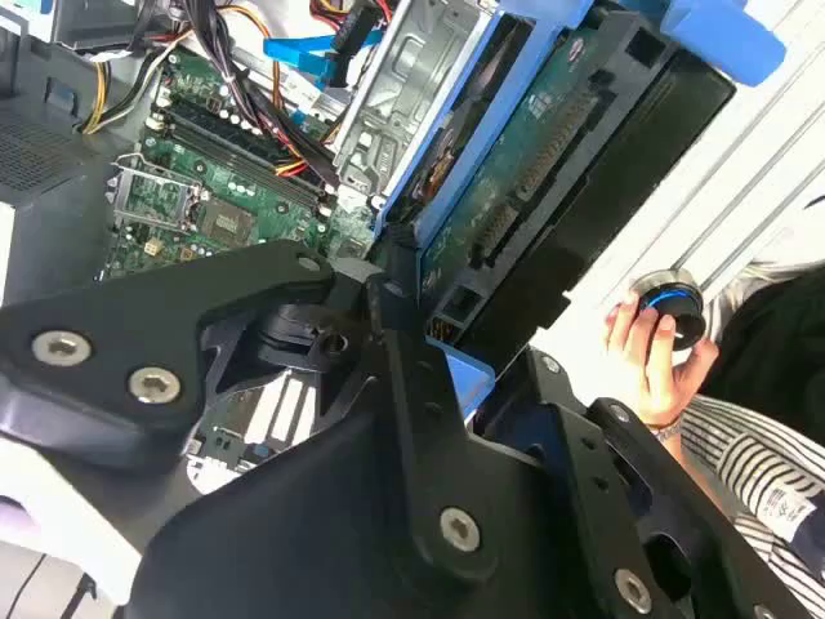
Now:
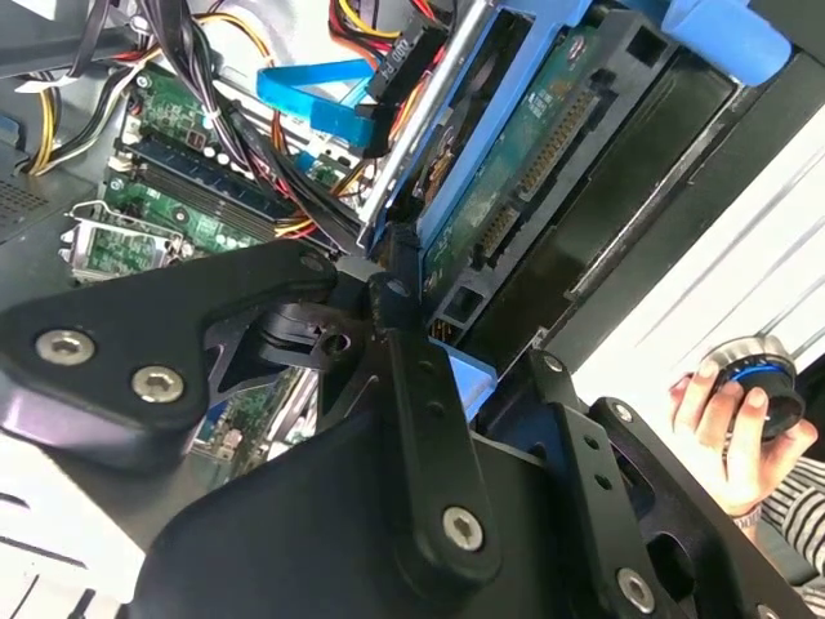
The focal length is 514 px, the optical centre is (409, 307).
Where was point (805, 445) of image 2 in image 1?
[709, 360]
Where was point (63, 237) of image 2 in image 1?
[109, 183]
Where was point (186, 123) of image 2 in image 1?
[206, 91]
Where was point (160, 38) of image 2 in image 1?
[193, 21]
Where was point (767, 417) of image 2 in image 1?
[678, 334]
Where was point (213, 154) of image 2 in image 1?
[227, 115]
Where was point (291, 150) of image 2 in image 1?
[288, 111]
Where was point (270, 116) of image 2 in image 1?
[271, 87]
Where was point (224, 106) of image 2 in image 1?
[238, 74]
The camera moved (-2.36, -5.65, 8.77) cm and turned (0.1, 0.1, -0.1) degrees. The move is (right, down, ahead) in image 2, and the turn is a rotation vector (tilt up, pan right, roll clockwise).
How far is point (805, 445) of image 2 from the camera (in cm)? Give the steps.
In image 1: (709, 360)
Lens distortion: small
Corrected for the turn = (709, 360) rotated by (-0.1, -0.1, 0.1) degrees = (708, 361)
Parallax in x = 708 - 805 = -97 px
Pixels from centre = 708 - 409 = 299 px
Depth = (focal length * move right - pixels from centre * move ahead) / parallax = (514 * (-2.36) - 299 * 8.77) / (-97) = (-1213.04 - 2622.23) / (-97) = -3835.27 / (-97) = 39.5 cm
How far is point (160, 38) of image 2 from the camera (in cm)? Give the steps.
In image 1: (193, 21)
Lens distortion: small
Corrected for the turn = (193, 21) rotated by (-0.1, -0.1, 0.1) degrees = (193, 22)
Parallax in x = 193 - 160 = 33 px
Pixels from centre = 193 - 409 = -216 px
Depth = (focal length * move right - pixels from centre * move ahead) / parallax = (514 * (-2.36) - (-216) * 8.77) / 33 = (-1213.04 - (-1894.32)) / 33 = 681.28 / 33 = 20.6 cm
